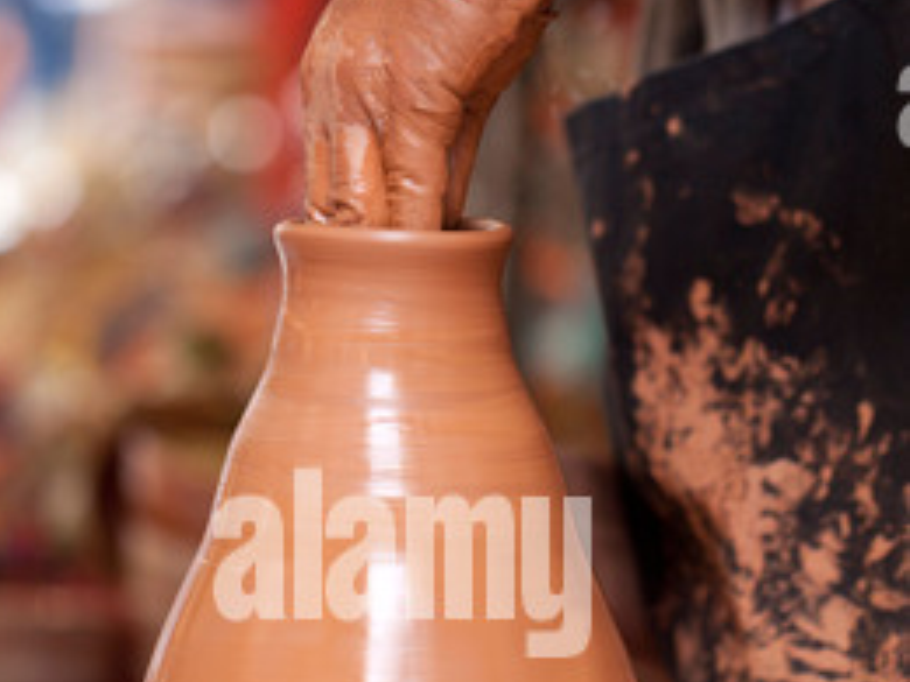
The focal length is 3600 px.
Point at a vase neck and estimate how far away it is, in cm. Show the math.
Location: (393, 285)
Edge pixels: (285, 285), (498, 288)
Size in pixels = √((498 - 285)² + (288 - 285)²) = 213 px
True size ≈ 7.5 cm
Distance = focal length × true size / size in pixels = 3600 × 7.5 / 213 = 126.8 cm
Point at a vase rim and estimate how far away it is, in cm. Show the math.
Location: (397, 236)
Edge pixels: (274, 232), (509, 236)
Size in pixels = √((509 - 274)² + (236 - 232)²) = 235 px
True size ≈ 8.3 cm
Distance = focal length × true size / size in pixels = 3600 × 8.3 / 235 = 127.1 cm
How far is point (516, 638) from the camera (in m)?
1.244
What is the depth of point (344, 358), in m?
1.258
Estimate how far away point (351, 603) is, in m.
1.232
